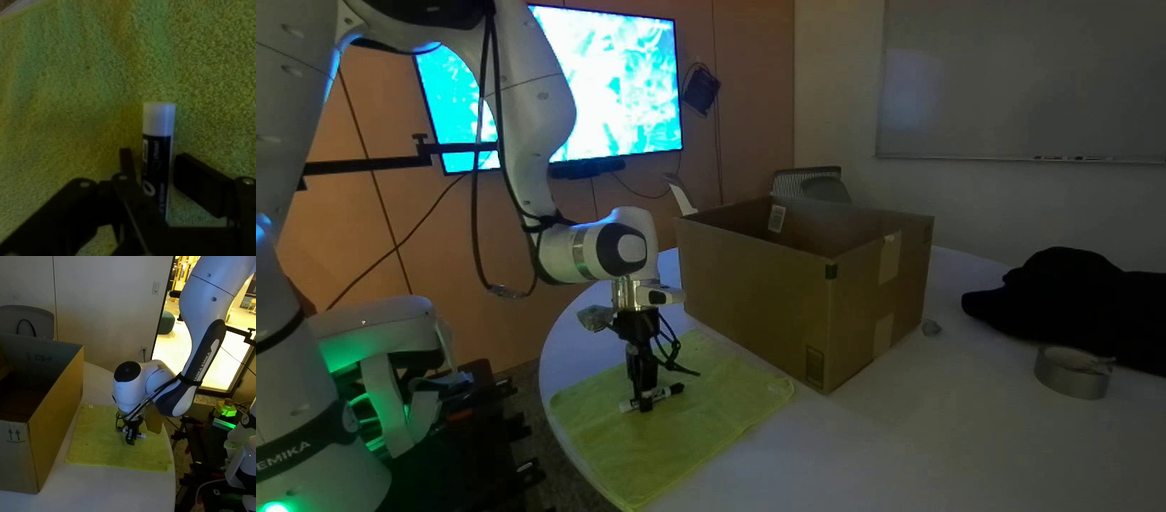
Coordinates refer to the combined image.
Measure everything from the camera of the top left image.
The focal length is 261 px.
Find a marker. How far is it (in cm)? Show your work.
Location: (158, 142)
Edges: (142, 159), (170, 162)
Size in pixels = sqrt((170 - 142)^2 + (162 - 159)^2) = 28 px
Physical size: about 1.7 cm
Distance from the camera = focal length * physical size / size in pixels = 261 * 1.7 / 28 = 15.8 cm
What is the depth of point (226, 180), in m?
0.125
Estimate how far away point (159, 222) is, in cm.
8.9
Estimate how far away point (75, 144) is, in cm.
18.5
